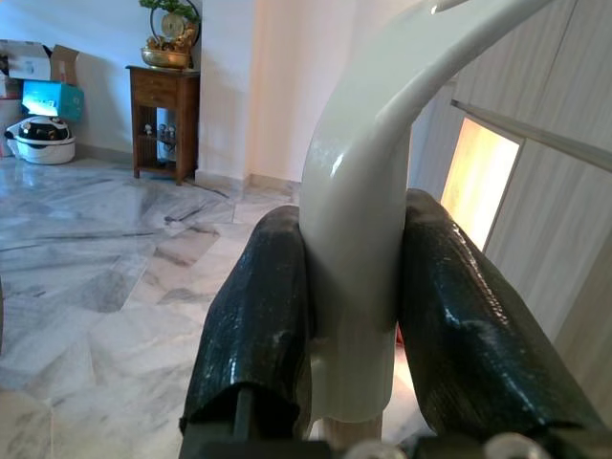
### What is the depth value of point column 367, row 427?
Point column 367, row 427 lies at roughly 10 cm from the camera.

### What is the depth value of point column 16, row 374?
Point column 16, row 374 lies at roughly 101 cm from the camera.

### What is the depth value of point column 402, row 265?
Point column 402, row 265 lies at roughly 8 cm from the camera.

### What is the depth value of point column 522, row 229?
Point column 522, row 229 lies at roughly 84 cm from the camera.

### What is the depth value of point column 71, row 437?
Point column 71, row 437 lies at roughly 88 cm from the camera.

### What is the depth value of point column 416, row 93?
Point column 416, row 93 lies at roughly 6 cm from the camera.

